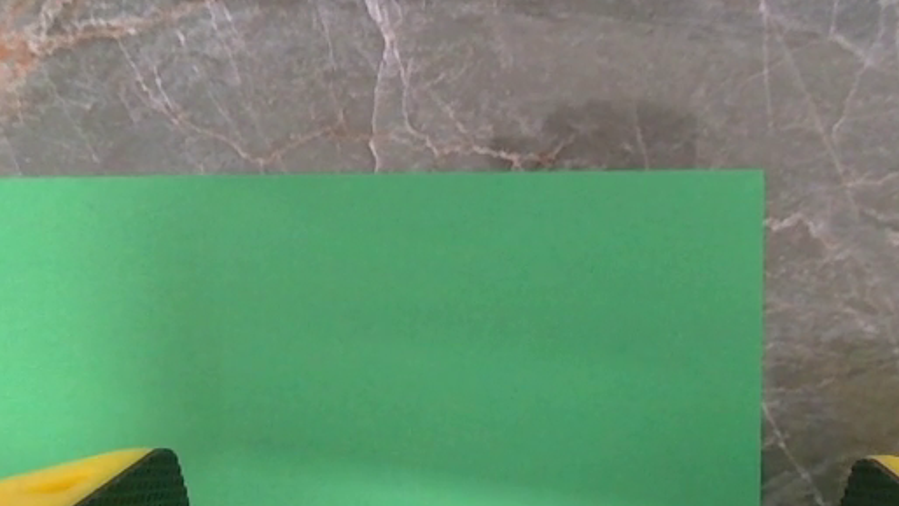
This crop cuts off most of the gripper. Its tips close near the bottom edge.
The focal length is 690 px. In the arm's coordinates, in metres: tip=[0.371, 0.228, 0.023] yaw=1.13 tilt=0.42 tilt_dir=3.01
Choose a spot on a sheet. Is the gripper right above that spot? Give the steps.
Sheet: at (366, 389)
Spot straight below the gripper: (519, 465)
Gap right in the picture ≈ -0.023 m
Gap up in the picture ≈ 0.011 m
Picture right, in the arm's axes = (cos(yaw), sin(yaw)) = (cos(1.13), sin(1.13)) = (0.427, 0.904)
Picture up, in the arm's axes = (-sin(yaw), cos(yaw)) = (-0.904, 0.427)
Move = gap right * picture right + gap up * picture up = -0.023 * (0.427, 0.904) + 0.011 * (-0.904, 0.427) = (-0.020, -0.016) m
Target = tip + move = (0.371, 0.228) + (-0.020, -0.016) = (0.351, 0.212) m
Distance to move = sqrt((-0.020)^2 + (-0.016)^2) = 0.026 m
Lined up (within 0.02 m)? 0.026 >= 0.02, so no
